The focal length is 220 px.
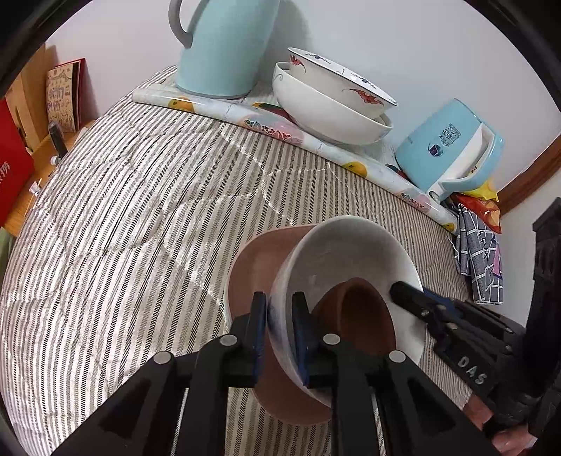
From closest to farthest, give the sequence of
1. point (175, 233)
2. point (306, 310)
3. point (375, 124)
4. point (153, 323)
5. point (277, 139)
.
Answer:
point (306, 310) → point (153, 323) → point (175, 233) → point (375, 124) → point (277, 139)

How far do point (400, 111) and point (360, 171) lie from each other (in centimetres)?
24.4

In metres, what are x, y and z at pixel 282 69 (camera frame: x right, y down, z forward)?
(0.008, -0.248, 0.232)

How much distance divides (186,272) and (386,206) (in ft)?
0.890

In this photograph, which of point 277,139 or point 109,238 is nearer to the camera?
point 109,238

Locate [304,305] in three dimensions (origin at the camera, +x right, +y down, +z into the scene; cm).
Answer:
(1.3, 2.9, 9.8)

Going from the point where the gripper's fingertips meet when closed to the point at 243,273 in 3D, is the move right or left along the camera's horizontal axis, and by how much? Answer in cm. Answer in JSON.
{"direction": "left", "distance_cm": 2.0}

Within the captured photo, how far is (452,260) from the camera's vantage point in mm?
311

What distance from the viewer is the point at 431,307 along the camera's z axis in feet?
0.360

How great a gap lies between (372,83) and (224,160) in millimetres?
299

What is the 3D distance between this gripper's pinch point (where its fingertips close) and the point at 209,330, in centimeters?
5.9

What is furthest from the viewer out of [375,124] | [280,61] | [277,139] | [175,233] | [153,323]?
[280,61]

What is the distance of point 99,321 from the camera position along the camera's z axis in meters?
0.114

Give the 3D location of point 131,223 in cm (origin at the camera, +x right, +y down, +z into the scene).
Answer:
(-12.4, -1.7, 15.3)

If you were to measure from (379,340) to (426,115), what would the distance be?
473 mm

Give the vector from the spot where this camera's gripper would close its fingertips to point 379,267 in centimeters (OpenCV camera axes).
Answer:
(7.8, -1.7, 1.9)

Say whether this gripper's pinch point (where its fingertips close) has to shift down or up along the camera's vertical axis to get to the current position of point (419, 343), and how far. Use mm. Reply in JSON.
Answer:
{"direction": "down", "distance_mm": 37}

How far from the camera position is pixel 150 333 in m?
0.127

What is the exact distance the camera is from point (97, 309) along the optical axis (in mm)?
116

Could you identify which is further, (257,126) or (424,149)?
(424,149)

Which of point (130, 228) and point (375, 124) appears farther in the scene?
point (375, 124)

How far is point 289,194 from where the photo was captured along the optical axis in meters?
0.223

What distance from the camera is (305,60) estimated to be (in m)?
0.182

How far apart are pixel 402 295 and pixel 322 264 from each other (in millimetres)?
64

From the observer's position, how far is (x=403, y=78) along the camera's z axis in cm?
27.0

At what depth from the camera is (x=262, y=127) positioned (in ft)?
0.769

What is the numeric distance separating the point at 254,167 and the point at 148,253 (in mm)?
140
